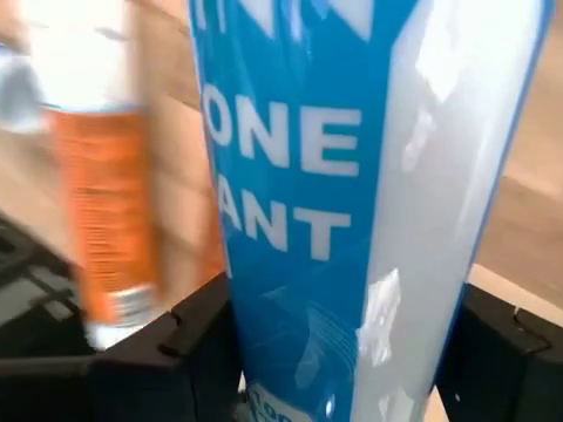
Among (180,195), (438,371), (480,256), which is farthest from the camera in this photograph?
(180,195)

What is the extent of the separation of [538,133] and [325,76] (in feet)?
0.475

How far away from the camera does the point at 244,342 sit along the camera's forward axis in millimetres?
77

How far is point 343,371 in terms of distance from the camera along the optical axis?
6.6 cm

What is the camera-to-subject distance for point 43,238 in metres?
0.353

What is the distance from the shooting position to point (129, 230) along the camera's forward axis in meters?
0.232

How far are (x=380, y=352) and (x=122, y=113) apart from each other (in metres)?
0.187

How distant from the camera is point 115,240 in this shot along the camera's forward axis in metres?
0.233

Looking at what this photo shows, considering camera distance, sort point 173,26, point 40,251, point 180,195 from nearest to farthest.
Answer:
1. point 173,26
2. point 180,195
3. point 40,251

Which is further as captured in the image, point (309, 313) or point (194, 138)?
point (194, 138)

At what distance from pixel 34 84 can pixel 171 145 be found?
97 millimetres

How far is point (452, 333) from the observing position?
76 millimetres

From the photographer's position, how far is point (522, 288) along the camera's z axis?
174 millimetres

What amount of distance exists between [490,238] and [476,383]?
12.2cm

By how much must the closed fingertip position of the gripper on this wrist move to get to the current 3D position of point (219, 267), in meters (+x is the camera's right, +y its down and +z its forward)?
(-0.058, 0.020, 0.154)

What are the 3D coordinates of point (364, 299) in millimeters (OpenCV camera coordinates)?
(13, 14, 58)

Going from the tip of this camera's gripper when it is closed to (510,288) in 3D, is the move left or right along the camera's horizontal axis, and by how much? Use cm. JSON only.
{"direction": "right", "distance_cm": 9.4}

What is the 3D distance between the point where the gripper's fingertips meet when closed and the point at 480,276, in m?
0.110

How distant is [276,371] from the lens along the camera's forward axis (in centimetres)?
7.3

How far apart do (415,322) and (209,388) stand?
3.8 centimetres

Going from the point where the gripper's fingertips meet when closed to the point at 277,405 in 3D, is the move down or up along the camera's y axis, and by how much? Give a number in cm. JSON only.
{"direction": "down", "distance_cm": 2.1}

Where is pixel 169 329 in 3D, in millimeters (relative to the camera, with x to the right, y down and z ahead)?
(-19, 21, 67)

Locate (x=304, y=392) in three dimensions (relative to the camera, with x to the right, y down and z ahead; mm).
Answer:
(4, 34, 71)

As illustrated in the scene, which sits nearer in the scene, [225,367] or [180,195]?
[225,367]

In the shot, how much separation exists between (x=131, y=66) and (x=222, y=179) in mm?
170

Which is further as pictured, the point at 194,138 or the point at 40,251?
the point at 40,251

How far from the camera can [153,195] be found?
267mm
